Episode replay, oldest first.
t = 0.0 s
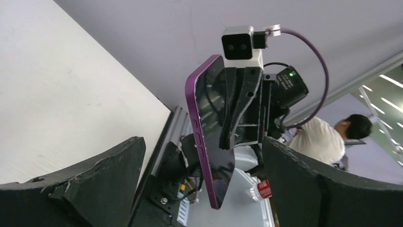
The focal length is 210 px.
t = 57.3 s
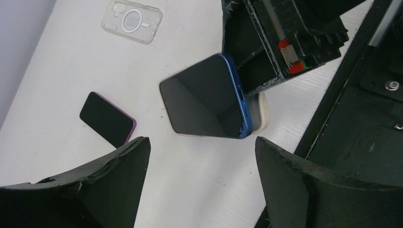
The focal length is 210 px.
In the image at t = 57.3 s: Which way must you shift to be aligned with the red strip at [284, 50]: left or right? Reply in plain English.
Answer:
That's right.
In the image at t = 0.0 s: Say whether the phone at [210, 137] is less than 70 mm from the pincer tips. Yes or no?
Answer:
Yes
